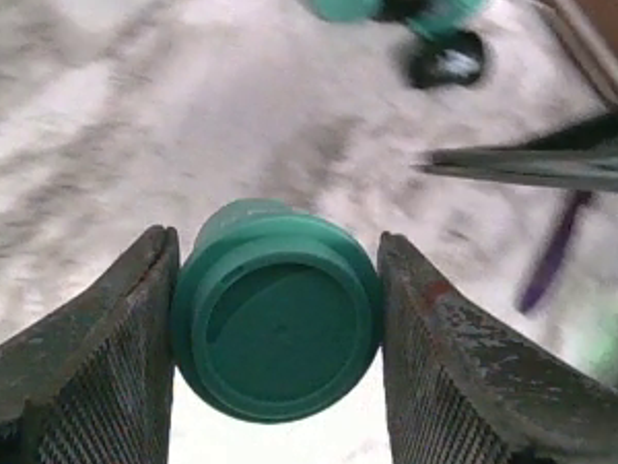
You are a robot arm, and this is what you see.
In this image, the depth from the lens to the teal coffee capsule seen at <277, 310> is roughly 13 centimeters.
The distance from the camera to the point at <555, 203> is 52 centimeters.
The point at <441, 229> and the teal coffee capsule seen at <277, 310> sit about 34 centimeters from each other.
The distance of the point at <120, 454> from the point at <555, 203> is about 47 centimeters.
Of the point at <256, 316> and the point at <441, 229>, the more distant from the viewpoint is the point at <441, 229>.
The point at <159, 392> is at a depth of 12 centimeters.
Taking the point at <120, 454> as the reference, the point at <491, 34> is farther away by 43 centimeters.
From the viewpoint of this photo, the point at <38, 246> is 34 centimeters away.
